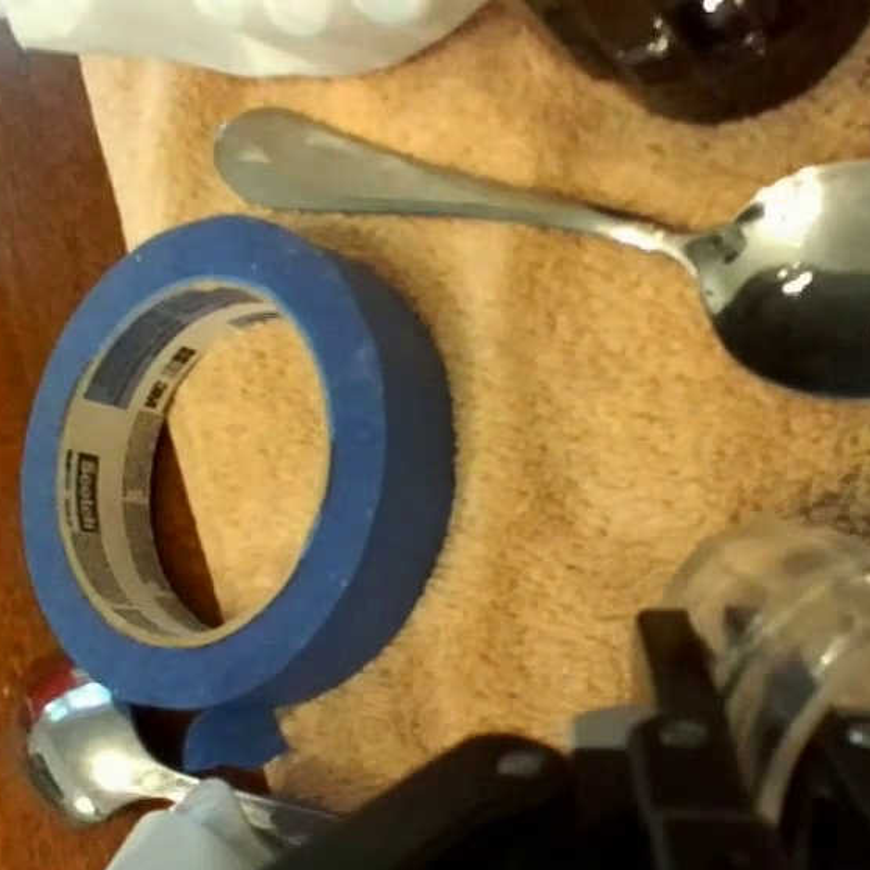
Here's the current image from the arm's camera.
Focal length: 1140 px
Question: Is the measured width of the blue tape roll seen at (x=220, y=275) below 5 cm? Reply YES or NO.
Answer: NO.

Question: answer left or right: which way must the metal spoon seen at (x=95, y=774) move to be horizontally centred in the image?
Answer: Right.

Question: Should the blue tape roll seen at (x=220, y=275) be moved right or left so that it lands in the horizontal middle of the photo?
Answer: Right.

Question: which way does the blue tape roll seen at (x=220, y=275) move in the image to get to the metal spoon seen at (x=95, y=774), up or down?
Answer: Down.

